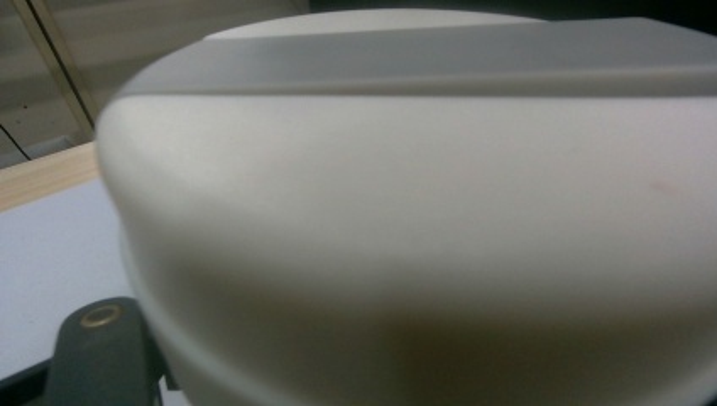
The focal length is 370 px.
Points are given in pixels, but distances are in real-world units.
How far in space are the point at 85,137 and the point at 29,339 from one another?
4.282 ft

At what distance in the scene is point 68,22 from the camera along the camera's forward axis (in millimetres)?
1033

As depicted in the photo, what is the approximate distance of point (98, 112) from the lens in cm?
117.9

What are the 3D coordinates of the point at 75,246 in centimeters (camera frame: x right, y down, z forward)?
(-14.8, 2.3, 19.0)

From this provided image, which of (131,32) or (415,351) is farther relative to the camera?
(131,32)

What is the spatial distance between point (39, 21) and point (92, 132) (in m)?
0.33

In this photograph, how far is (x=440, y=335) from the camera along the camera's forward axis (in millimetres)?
53

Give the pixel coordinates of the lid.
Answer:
[423,210]

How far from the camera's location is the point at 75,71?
42.96 inches

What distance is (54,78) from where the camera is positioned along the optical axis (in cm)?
106.1

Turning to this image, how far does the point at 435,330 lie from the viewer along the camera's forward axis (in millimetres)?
53

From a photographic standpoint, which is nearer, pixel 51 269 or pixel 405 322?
pixel 405 322

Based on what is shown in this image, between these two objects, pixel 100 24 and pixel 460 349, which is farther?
pixel 100 24

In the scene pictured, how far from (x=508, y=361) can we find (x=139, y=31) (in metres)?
1.44

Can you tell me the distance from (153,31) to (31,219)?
1235 millimetres

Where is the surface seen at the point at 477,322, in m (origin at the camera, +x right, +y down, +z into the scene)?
(0.018, 0.017, 0.053)

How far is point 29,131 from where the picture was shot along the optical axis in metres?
1.07

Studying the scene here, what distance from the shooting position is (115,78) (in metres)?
1.17
